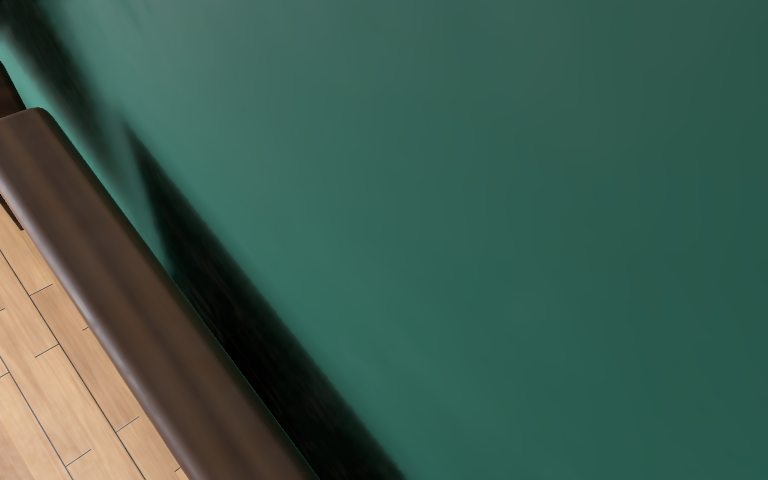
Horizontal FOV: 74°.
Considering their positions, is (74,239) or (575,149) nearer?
(575,149)

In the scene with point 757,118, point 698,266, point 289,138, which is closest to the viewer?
point 757,118

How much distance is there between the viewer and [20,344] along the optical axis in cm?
260.2

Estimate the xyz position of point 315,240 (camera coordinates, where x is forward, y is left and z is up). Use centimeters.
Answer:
(33.3, 4.5, 0.0)

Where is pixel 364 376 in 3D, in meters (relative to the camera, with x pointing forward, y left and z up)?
(0.397, 0.015, -0.107)

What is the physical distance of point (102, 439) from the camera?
2474mm

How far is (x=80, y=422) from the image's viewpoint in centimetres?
248.9

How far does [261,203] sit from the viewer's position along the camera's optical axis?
1.230 ft

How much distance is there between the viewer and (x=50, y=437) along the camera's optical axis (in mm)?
2431

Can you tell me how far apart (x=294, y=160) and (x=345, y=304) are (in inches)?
4.29

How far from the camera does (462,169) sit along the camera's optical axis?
0.630ft

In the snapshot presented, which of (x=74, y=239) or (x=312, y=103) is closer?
(x=312, y=103)

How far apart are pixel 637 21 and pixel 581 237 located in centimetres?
6.8

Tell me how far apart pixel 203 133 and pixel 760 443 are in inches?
14.85

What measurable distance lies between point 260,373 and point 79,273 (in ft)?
1.109

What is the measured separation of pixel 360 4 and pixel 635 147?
0.365ft

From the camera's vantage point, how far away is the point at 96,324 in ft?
1.439

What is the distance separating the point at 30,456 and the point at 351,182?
2.870 metres

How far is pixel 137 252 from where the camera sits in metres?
0.476

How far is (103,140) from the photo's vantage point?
2.421 ft

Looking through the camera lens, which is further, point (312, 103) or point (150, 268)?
point (150, 268)

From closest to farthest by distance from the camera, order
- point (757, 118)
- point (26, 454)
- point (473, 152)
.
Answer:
point (757, 118), point (473, 152), point (26, 454)

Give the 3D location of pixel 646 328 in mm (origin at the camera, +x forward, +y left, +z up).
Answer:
(164, -85, -29)
